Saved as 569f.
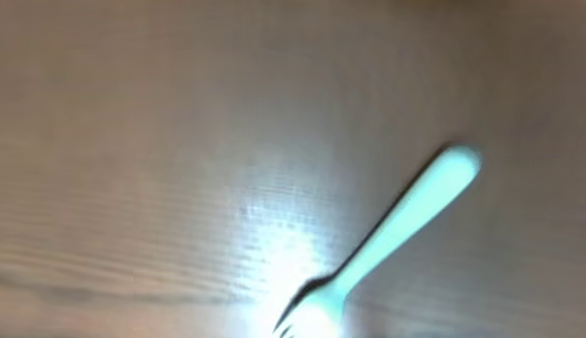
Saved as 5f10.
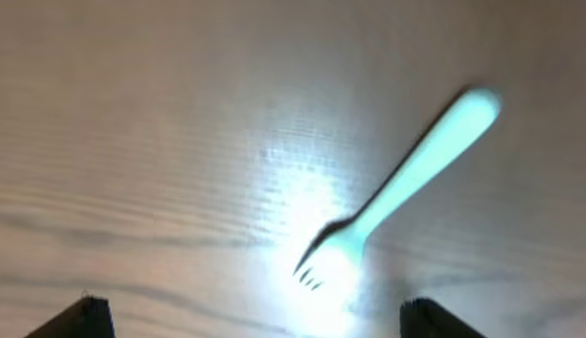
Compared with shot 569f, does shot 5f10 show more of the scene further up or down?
down
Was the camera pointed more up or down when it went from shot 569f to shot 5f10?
down
